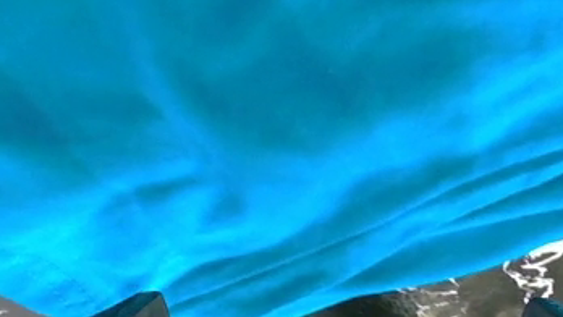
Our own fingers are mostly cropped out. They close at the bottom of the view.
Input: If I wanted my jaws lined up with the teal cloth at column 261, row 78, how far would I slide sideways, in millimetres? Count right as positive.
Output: -18
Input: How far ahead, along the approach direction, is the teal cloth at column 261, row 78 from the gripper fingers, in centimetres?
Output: 3.3
